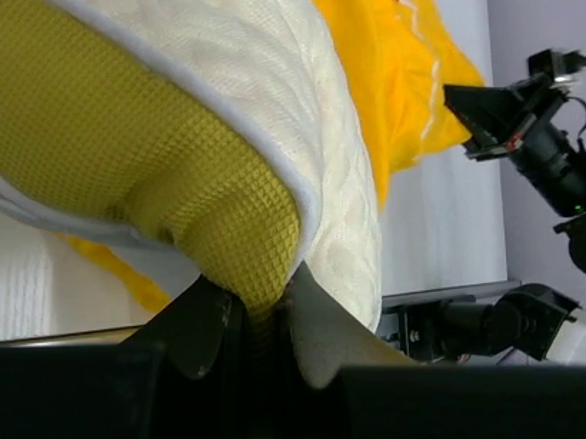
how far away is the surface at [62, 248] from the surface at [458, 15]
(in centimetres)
Approximately 74.1 cm
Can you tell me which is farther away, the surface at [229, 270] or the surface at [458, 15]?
The surface at [458, 15]
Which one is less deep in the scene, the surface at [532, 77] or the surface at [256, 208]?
The surface at [256, 208]
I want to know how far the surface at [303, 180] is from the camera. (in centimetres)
Approximately 11.1 cm
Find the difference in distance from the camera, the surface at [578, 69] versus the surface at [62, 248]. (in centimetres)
Approximately 25.5 cm
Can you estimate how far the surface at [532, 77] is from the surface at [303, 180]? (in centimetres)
Approximately 56.1 cm
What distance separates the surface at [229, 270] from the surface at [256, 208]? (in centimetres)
Approximately 1.3 cm
